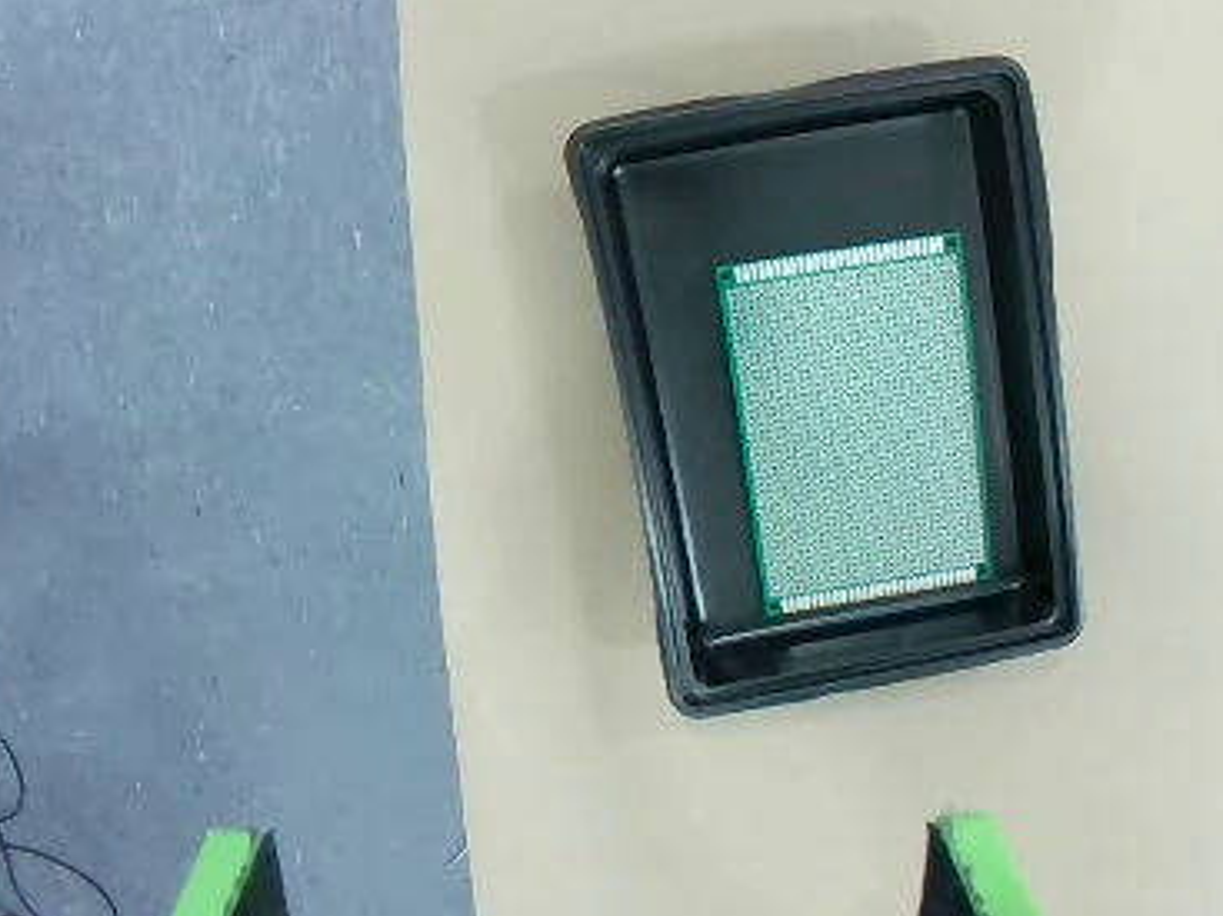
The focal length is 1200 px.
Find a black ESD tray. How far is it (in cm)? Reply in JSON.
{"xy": [894, 154], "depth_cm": 35.8}
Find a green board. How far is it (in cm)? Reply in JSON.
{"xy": [851, 344], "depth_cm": 37.9}
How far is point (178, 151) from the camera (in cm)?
123.0
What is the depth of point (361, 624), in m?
1.379
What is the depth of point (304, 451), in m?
1.321
